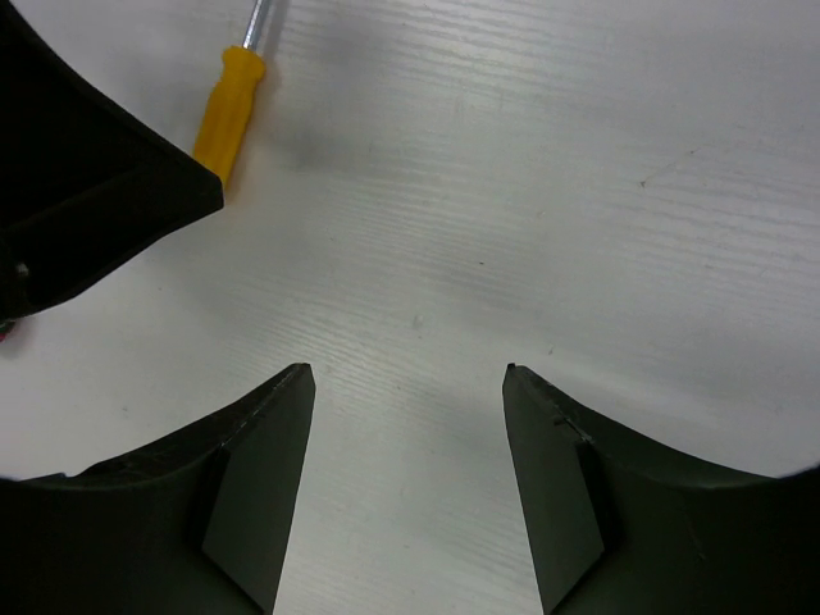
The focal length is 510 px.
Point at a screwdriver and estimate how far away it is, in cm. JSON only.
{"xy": [226, 118], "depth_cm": 20.3}
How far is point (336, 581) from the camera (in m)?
0.24
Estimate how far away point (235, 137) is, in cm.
20.7
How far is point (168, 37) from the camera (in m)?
0.21
